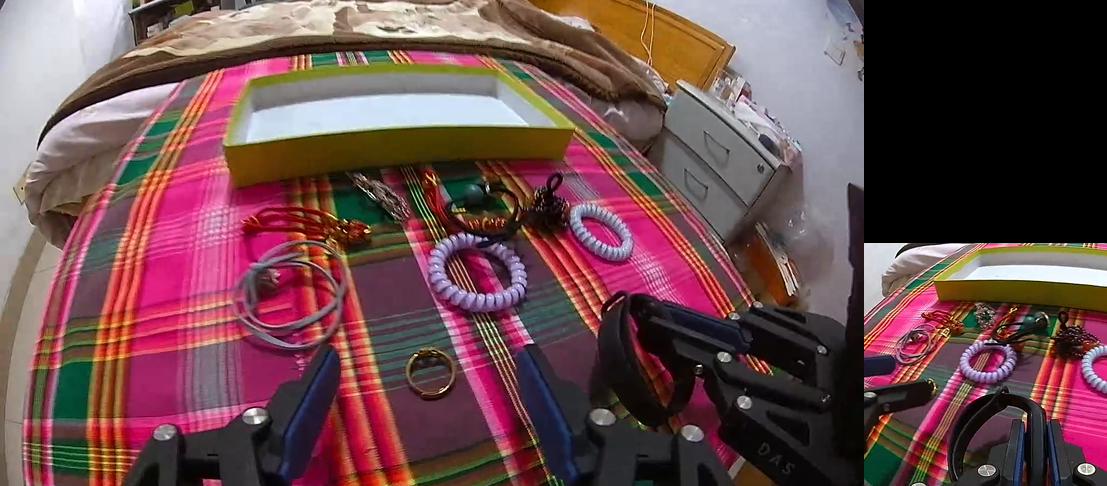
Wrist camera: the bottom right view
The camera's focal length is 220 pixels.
Operator: In this photo, does the spot at pixel <1054, 269> lie less than 200 millimetres from the point the shot was taken from?
Robot: Nope
Operator: For this image, is the spot at pixel <874, 311> less than 650 millimetres away from the camera?
Robot: Yep
Operator: Which sits in front relative to the camera, the spot at pixel <995, 352> or the spot at pixel <1097, 260>?
Robot: spot at pixel <995, 352>
